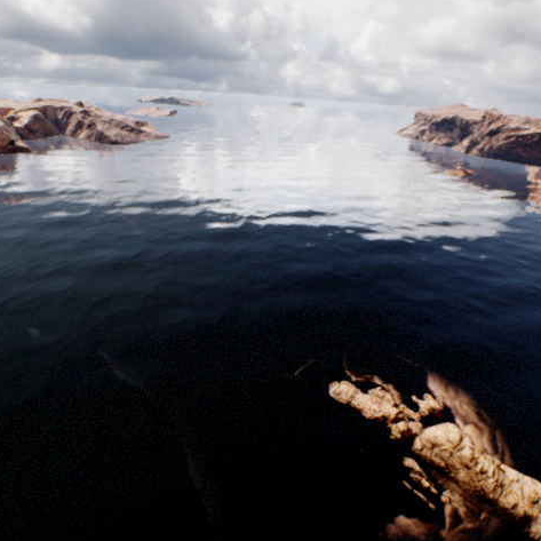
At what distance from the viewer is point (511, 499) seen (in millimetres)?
23075

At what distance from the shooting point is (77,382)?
29735mm

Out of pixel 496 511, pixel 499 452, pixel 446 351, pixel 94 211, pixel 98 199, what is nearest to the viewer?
pixel 496 511

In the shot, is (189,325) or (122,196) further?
(122,196)

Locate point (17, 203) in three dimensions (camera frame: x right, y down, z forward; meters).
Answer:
(-47.90, -12.71, 67.81)

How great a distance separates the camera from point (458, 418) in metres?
30.2

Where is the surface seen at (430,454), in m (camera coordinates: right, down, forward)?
(11.41, 13.19, 25.92)

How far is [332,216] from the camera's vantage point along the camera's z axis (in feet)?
243

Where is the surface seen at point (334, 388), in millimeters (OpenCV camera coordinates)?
(5555, 10340, 31677)

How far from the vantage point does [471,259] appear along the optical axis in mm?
60270

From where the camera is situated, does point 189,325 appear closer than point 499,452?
No

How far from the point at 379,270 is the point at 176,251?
29831mm

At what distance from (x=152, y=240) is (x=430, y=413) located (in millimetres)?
44750

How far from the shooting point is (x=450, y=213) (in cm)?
8165

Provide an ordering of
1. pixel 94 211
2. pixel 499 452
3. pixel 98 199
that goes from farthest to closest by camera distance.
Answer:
pixel 98 199 → pixel 94 211 → pixel 499 452

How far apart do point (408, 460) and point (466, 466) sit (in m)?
3.53

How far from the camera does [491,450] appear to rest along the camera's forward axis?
90.9ft

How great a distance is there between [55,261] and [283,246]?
109ft

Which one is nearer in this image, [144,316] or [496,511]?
[496,511]

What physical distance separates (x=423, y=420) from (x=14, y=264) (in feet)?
168

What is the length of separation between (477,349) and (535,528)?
19.0m

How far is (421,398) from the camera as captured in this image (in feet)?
104

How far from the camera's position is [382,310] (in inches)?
1740
